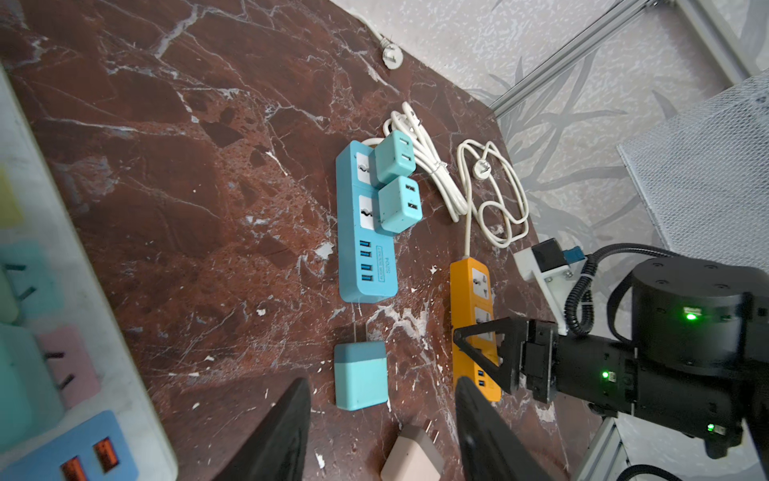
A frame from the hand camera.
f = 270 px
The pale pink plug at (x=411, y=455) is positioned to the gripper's right.
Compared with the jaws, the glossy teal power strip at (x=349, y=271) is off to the left.
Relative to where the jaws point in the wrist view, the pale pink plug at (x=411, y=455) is 165 millimeters down.
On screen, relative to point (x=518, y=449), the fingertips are higher.
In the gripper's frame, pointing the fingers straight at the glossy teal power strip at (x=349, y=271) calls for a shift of 31 millimeters left and 51 millimeters down.
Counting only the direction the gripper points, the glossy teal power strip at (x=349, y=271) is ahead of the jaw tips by 150 millimeters.
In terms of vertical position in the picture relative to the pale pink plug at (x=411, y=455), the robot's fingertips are further up.
